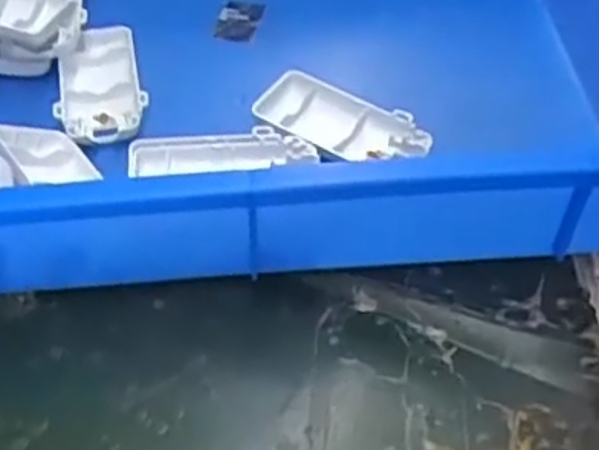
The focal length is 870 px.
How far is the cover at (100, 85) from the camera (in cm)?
50.3
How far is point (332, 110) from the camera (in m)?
0.460
